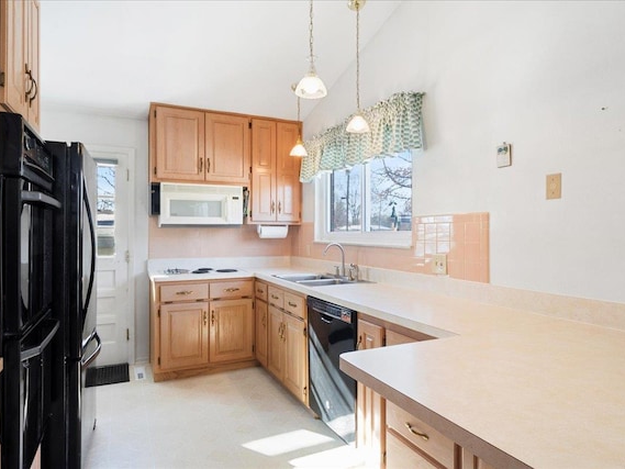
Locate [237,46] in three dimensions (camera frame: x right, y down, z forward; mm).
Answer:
(-565, -1419, 2858)

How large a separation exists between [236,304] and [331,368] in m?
1.32

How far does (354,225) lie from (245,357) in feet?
4.96

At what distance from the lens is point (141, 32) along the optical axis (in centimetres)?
257

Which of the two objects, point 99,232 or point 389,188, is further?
point 99,232

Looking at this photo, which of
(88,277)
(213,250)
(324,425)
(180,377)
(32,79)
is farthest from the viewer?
(213,250)

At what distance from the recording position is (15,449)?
1097mm

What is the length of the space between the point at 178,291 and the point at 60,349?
1.45m

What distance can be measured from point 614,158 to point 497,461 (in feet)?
4.39

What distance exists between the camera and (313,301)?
7.99 feet

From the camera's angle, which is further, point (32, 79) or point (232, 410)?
point (232, 410)

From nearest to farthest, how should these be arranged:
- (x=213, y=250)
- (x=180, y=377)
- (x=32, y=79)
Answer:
1. (x=32, y=79)
2. (x=180, y=377)
3. (x=213, y=250)

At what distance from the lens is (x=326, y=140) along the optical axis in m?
3.26

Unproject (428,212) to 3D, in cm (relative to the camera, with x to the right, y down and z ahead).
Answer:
(72, -13, 236)

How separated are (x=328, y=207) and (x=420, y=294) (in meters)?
1.52

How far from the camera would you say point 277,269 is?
3.75m

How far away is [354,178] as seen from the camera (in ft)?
10.6

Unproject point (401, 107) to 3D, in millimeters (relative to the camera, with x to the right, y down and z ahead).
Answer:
(560, -803, 2408)

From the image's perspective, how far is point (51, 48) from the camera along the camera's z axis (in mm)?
2577

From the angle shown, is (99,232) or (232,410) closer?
(232,410)

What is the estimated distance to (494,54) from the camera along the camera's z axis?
1932 millimetres

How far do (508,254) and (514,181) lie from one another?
35cm

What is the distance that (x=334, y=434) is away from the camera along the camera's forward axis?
7.74 feet
